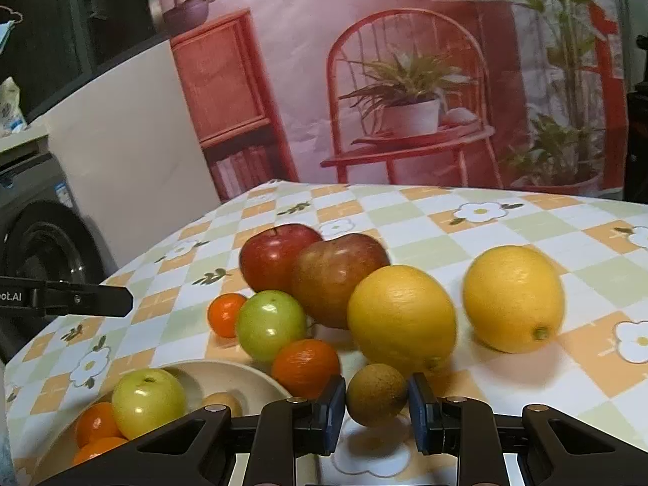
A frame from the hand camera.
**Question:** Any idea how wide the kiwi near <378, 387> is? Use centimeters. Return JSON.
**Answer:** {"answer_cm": 2.2}

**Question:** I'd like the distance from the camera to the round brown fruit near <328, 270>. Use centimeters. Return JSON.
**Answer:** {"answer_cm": 22.1}

